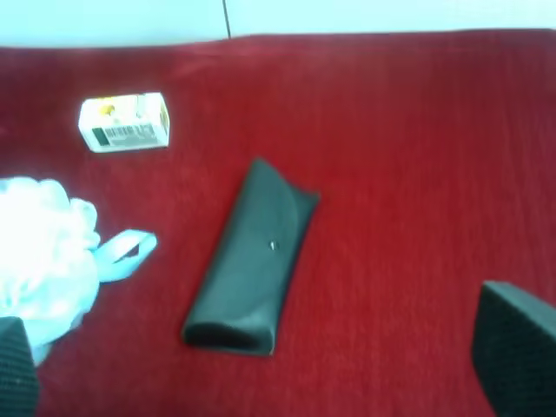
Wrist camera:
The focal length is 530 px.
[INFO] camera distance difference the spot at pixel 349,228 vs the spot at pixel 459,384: 0.083 m
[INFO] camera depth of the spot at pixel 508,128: 0.524 m
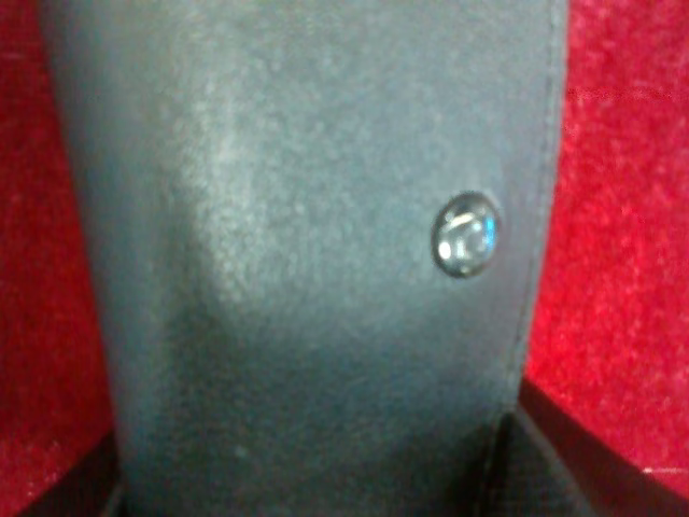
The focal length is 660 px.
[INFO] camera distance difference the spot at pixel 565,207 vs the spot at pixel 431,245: 0.033 m
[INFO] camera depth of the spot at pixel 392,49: 0.074 m
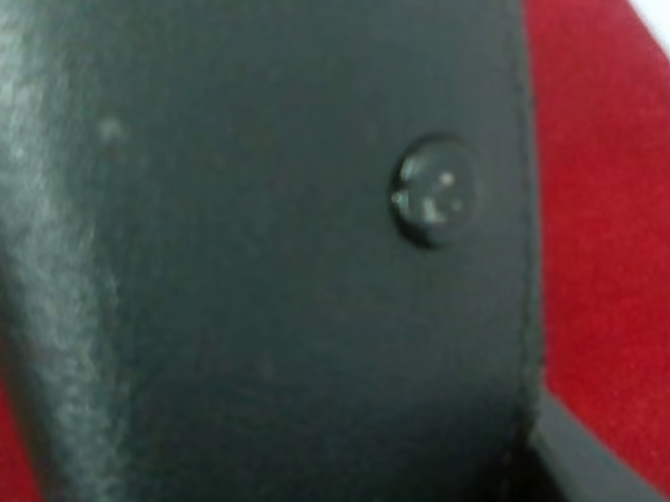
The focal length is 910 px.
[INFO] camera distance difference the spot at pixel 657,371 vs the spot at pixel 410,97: 0.269 m
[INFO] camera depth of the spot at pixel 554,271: 0.369 m
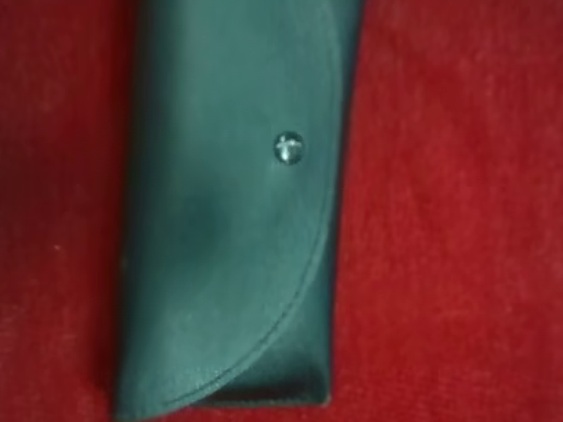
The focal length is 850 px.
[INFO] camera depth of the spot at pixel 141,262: 0.246 m
